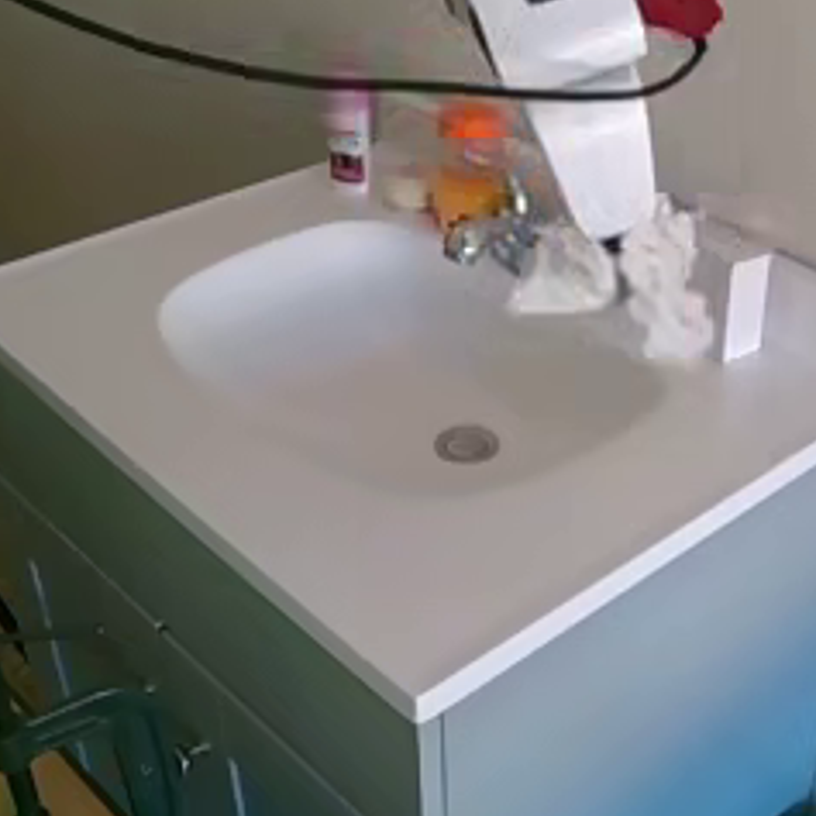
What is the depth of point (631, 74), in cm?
58.1
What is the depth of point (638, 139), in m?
0.594
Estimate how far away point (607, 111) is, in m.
0.583
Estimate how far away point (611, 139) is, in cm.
59.1
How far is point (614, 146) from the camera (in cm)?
59.3
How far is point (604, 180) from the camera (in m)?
0.604
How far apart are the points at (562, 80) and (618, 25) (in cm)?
3.4
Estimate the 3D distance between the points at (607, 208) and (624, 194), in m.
0.010
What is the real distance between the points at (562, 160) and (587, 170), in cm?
1.2
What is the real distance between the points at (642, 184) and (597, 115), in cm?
4.2
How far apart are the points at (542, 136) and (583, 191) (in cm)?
3.4
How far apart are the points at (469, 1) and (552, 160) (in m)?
0.077
